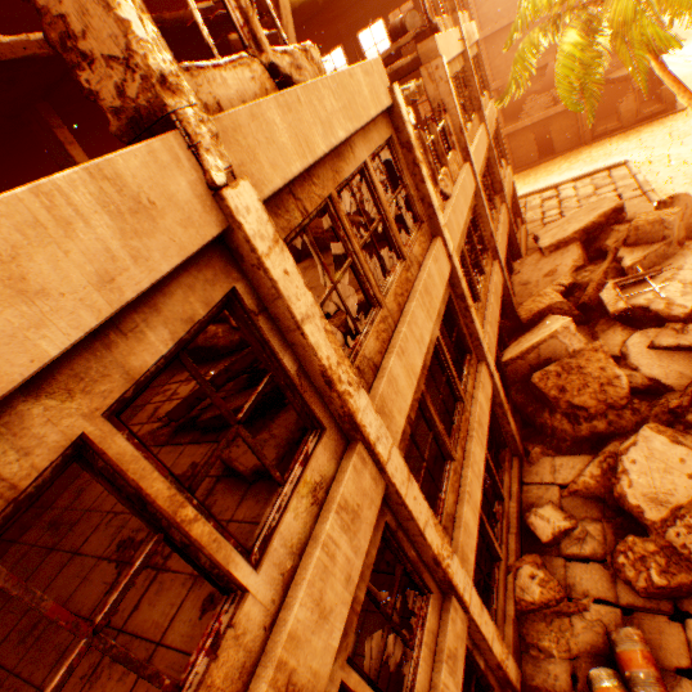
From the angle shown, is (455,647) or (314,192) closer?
(314,192)

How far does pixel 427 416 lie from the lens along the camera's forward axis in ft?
20.5

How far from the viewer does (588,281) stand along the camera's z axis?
13.4 meters

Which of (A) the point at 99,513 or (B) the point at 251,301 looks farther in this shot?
(A) the point at 99,513

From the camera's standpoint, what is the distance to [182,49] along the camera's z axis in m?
11.0

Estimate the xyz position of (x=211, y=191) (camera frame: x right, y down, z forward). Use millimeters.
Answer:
(-956, -1093, 2924)

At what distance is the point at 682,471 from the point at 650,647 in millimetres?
3146

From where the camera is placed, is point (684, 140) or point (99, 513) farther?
point (684, 140)

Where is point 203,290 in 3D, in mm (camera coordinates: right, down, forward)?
(-997, -388, 2863)

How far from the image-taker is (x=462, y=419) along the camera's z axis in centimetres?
746

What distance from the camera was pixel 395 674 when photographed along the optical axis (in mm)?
4988

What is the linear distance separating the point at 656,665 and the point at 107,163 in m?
9.48

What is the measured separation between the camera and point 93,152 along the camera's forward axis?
16126 mm

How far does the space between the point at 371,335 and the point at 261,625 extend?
3138 millimetres

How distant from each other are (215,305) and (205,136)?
1.17 meters

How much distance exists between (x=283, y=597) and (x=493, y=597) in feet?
20.3

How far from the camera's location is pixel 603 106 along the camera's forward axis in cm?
3566

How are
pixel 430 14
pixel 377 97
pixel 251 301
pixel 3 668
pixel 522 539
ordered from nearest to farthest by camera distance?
1. pixel 251 301
2. pixel 3 668
3. pixel 377 97
4. pixel 522 539
5. pixel 430 14

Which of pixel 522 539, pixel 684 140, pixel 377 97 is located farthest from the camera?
pixel 684 140

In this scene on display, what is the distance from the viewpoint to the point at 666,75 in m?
15.9

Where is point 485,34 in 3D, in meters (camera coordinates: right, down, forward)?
(9.09, -20.37, 27.91)

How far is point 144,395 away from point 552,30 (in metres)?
19.7

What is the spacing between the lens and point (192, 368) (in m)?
2.76
